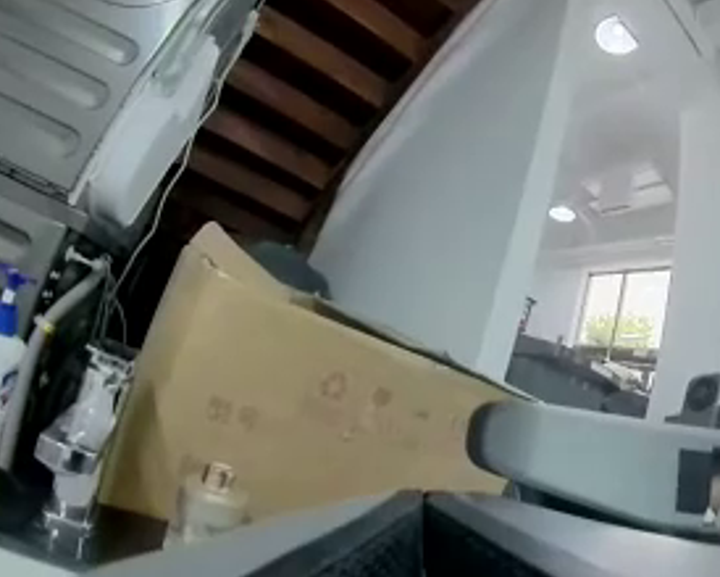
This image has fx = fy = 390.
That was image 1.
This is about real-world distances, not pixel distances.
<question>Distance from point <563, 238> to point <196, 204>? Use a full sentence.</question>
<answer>A straight line from point <196, 204> to point <563, 238> would be 11.8 feet long.</answer>
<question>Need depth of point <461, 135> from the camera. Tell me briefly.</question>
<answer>In camera coordinates, point <461, 135> has a depth of 4.5 feet.</answer>
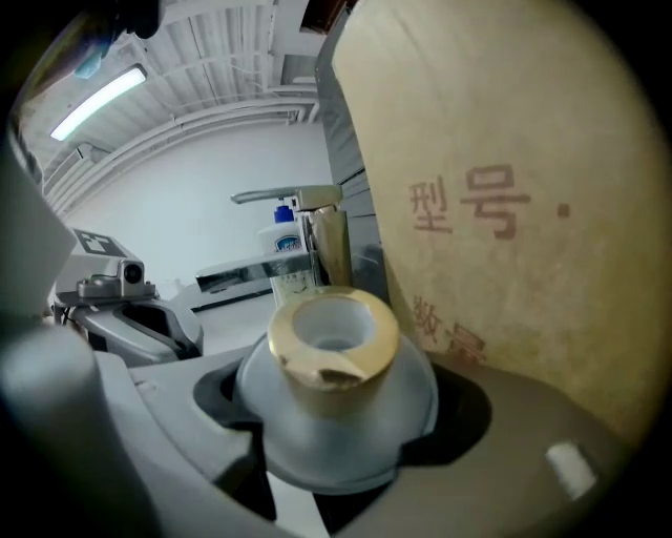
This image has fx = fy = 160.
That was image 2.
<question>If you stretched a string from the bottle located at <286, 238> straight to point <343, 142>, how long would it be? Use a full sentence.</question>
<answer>The direct distance between the bottle located at <286, 238> and point <343, 142> works out to 2.0 feet.</answer>
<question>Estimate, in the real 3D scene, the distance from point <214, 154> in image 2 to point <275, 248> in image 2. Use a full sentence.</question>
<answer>Between point <214, 154> in image 2 and point <275, 248> in image 2, the distance is 8.1 feet.</answer>
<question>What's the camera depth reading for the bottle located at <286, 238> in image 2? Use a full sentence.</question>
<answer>The range from the camera to the bottle located at <286, 238> in image 2 is 0.8 feet.</answer>
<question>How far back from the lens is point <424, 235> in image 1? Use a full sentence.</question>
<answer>The distance between the lens and point <424, 235> in image 1 is 4.2 feet.</answer>
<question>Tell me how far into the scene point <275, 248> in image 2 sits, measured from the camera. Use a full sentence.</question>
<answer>Looking through the camera, point <275, 248> in image 2 is about 0.8 feet away.</answer>
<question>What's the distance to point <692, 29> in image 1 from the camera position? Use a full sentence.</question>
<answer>The distance from the camera to point <692, 29> in image 1 comes out to 3.6 feet.</answer>
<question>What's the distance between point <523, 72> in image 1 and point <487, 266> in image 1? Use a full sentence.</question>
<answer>Point <523, 72> in image 1 and point <487, 266> in image 1 are 2.4 feet apart.</answer>
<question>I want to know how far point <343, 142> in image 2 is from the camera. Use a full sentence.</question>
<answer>Looking through the camera, point <343, 142> in image 2 is about 1.9 feet away.</answer>
